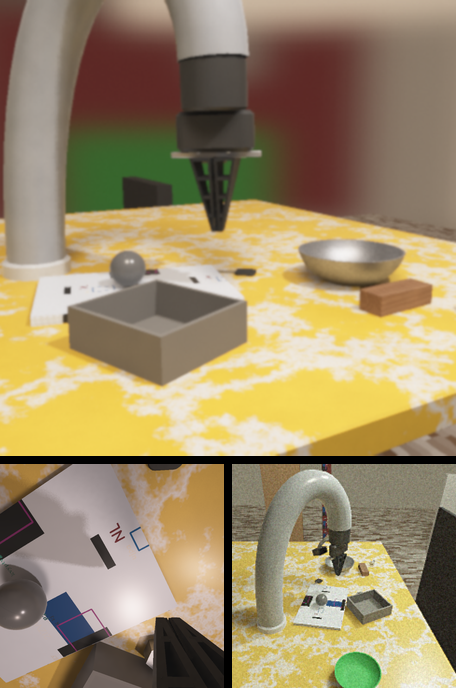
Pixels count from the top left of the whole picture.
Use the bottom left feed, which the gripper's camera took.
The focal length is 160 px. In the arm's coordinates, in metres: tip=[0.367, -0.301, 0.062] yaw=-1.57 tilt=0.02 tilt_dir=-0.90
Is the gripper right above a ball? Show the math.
Ball: at (17, 604)
Going straight down, the gripper lands at: (143, 581)
Offset right in the picture ≈ -0.100 m
Offset up in the picture ≈ -0.002 m
Picture right, in the arm's axes = (cos(yaw), sin(yaw)) = (cos(-1.57), sin(-1.57)) = (0.001, -1.000)
Picture up, in the arm's axes = (-sin(yaw), cos(yaw)) = (1.000, 0.001)
Move = offset right × picture right + offset up × picture up = -0.100 × (0.001, -1.000) + (-0.002) × (1.000, 0.001) = (-0.002, 0.100) m
Target = tip + move = (0.367, -0.301) + (-0.002, 0.100) = (0.365, -0.201) m
Distance to move = √((-0.002)² + 0.100²) = 0.100 m
Lined up (within 0.02 m)? 0.100 ≥ 0.02, so no
